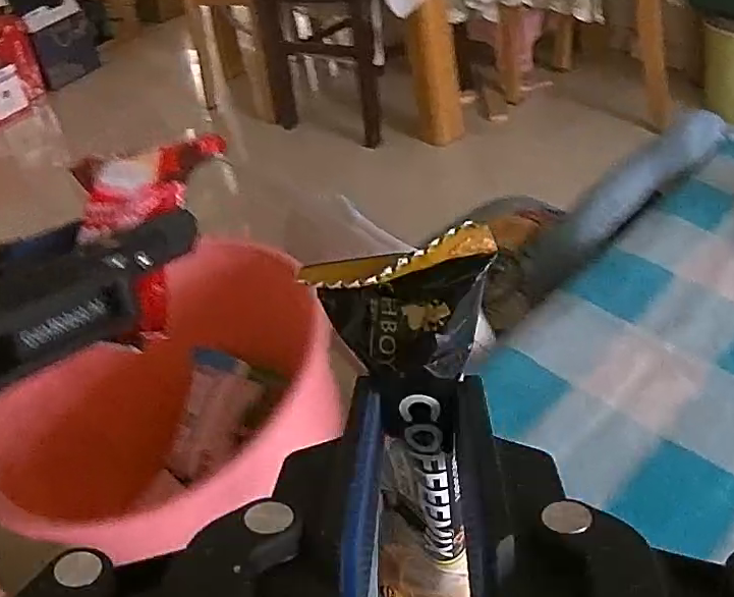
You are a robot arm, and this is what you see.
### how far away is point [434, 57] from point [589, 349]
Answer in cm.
Approx. 115.3 centimetres

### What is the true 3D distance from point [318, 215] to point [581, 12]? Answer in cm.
Approx. 110.0 centimetres

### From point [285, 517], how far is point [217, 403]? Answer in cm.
Approx. 34.9 centimetres

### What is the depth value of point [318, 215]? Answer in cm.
Approx. 47.0 centimetres

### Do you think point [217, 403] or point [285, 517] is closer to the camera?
Point [285, 517]

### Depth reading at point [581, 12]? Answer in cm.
Approx. 124.9 centimetres

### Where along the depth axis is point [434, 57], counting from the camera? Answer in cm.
Approx. 133.3 centimetres

